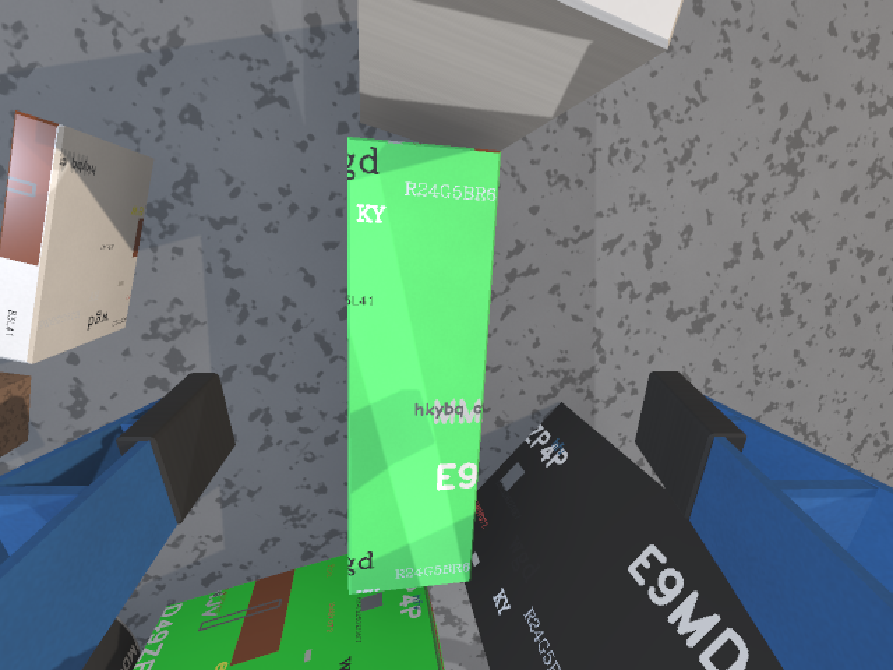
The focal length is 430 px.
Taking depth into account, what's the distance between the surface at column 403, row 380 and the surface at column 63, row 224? 0.099 m
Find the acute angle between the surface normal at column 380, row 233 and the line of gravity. 0 deg
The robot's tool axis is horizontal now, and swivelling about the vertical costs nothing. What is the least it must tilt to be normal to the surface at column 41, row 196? 89 deg
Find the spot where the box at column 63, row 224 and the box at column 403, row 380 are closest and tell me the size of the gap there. 0.066 m
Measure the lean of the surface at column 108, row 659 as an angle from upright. 0 deg
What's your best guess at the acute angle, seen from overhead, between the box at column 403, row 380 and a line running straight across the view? 87 deg
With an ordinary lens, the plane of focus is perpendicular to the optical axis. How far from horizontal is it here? 17 deg
